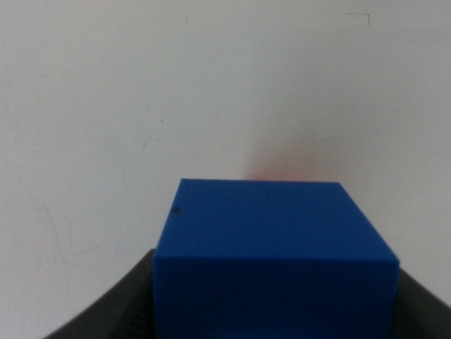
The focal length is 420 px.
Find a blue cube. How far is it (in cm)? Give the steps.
Pixel: (273, 250)
Endpoints: (153, 258), (396, 258)
Apparent size = 396 - 153 = 243 px
True size ≈ 5.6 cm
Distance = focal length * true size / apparent size = 420 * 5.6 / 243 = 9.7 cm
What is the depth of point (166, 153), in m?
0.267
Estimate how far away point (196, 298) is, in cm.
9.7
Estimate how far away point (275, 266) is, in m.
0.097
